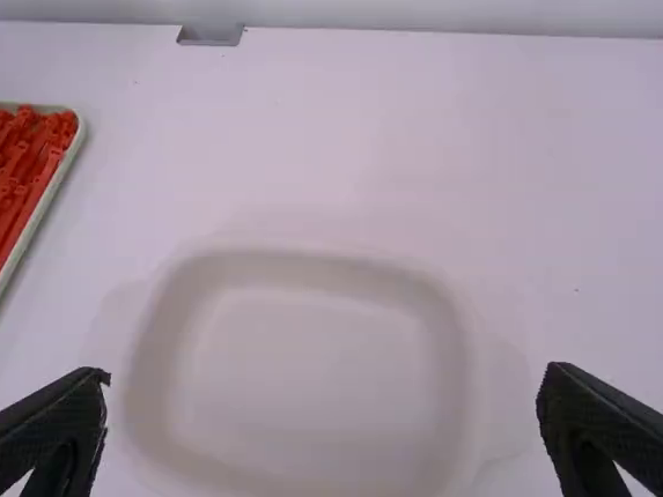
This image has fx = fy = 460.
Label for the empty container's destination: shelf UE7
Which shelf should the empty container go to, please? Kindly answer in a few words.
Shelf UE7
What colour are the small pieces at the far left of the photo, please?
The small pieces are red.
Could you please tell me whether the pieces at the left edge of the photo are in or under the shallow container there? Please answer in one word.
In
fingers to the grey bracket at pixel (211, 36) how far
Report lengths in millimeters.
446
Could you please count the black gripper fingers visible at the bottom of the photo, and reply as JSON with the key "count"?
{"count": 2}
